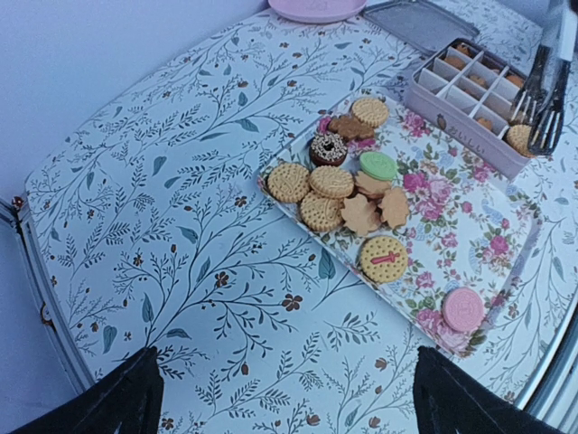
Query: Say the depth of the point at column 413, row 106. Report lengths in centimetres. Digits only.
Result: 36.4
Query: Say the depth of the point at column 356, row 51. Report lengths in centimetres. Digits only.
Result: 44.8
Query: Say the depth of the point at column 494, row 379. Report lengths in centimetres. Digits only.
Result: 22.8
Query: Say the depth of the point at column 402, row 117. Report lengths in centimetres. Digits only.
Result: 37.4
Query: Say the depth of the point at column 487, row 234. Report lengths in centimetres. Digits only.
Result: 29.2
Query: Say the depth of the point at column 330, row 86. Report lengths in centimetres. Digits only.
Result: 41.4
